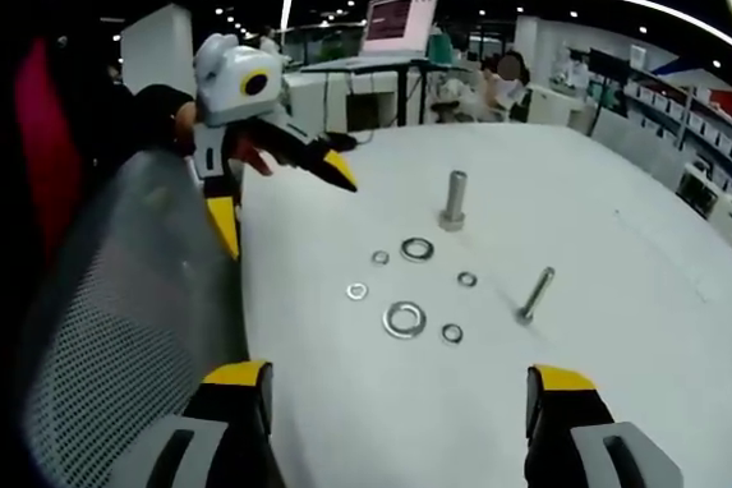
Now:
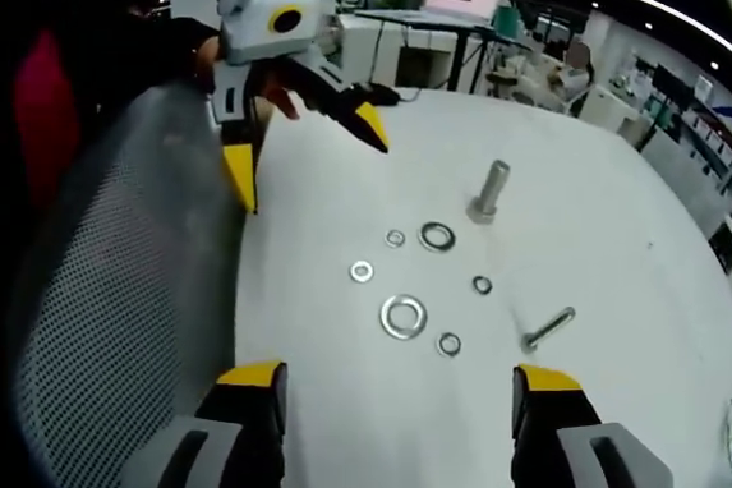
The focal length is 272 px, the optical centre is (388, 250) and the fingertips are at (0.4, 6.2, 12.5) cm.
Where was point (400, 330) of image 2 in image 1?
[403, 331]
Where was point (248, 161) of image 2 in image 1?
[230, 211]
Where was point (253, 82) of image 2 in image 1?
[228, 143]
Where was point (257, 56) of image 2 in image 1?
[231, 118]
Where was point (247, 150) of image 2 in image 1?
[228, 201]
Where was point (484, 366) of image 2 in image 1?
[489, 346]
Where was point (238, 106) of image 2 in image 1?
[217, 164]
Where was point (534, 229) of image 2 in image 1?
[503, 223]
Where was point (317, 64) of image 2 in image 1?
[284, 122]
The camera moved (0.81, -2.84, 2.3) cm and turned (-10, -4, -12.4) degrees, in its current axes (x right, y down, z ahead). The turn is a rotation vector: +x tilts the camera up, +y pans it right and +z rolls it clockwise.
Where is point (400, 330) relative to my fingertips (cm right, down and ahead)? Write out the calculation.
Match in image 1: (403, 331)
Lens distortion: small
With the camera's turn undone = (403, 331) rotated by (10, 4, 12.4) degrees = (409, 285)
Shift in y = 285 - 330 = -45 px
Pixels from centre = 285 - 250 = 35 px
Depth = (focal length * move down - pixels from centre * move ahead) / shift = (272 * (-2.84) - 35 * 2.3) / (-45) = (-772.48 - 80.5) / (-45) = -852.98 / (-45) = 19.0 cm
Right of the camera ≈ 0.9 cm
Down from the camera ≈ 5.7 cm
Offset = (right, down, depth) - fingertips = (0.9, 5.7, 19.0) - (0.4, 6.2, 12.5) = (0.5, -0.5, 6.5) cm
Between the fingers? no
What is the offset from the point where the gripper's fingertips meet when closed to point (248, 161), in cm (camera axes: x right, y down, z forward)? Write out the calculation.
Match in image 1: (230, 211)
Lens distortion: too large to triangulate
Depth by eye ≈ 17.5 cm
Right of the camera ≈ -10.4 cm
Down from the camera ≈ -6.6 cm
Offset = (right, down, depth) - fingertips = (-10.4, -6.6, 17.5) - (0.4, 6.2, 12.5) = (-10.8, -12.8, 5.0) cm
Between the fingers? no
